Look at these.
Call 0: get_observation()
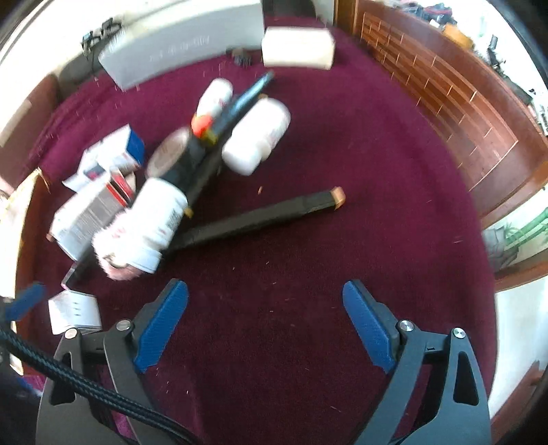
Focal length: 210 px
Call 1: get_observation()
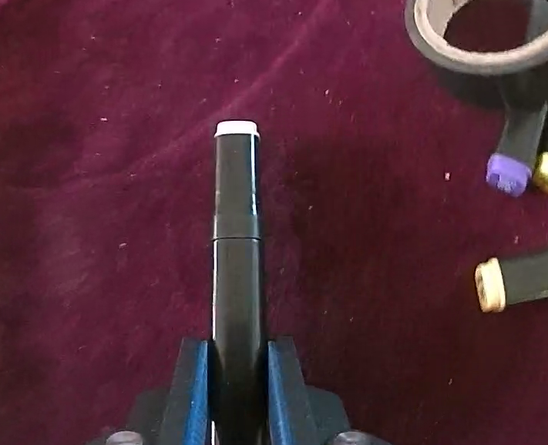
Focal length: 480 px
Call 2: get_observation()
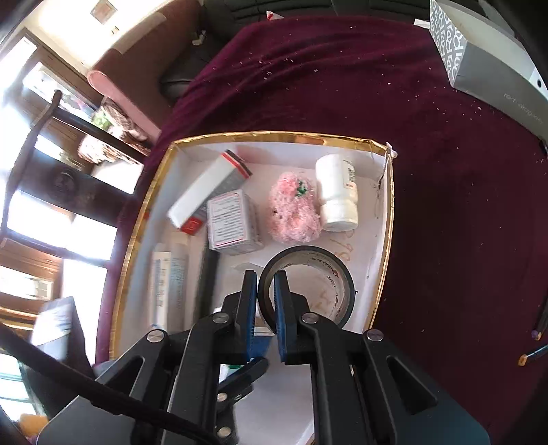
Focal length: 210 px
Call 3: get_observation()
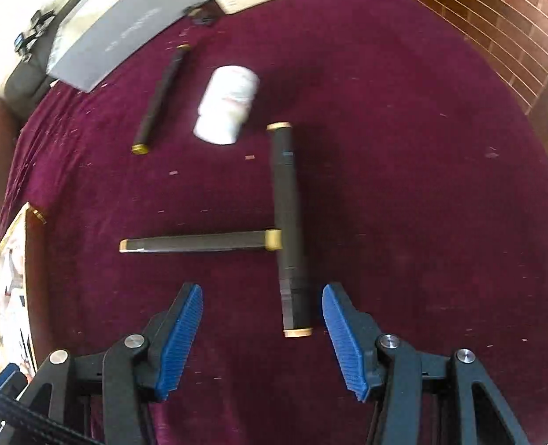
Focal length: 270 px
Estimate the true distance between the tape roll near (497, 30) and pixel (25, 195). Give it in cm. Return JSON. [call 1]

{"result_cm": 18.3}

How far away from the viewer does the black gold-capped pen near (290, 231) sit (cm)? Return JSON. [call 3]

{"result_cm": 16.9}

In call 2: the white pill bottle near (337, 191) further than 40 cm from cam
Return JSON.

{"result": false}

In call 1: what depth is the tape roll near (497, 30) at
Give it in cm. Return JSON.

{"result_cm": 14.2}

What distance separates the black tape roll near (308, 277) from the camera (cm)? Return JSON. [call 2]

{"result_cm": 16.2}

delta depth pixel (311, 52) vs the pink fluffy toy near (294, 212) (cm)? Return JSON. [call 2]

{"result_cm": 8.2}

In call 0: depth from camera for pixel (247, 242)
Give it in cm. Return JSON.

{"result_cm": 15.6}

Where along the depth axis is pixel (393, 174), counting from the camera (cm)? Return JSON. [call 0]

{"result_cm": 17.0}

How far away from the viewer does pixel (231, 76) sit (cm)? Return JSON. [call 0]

{"result_cm": 23.8}

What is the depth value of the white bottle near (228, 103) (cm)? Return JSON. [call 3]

{"result_cm": 18.8}

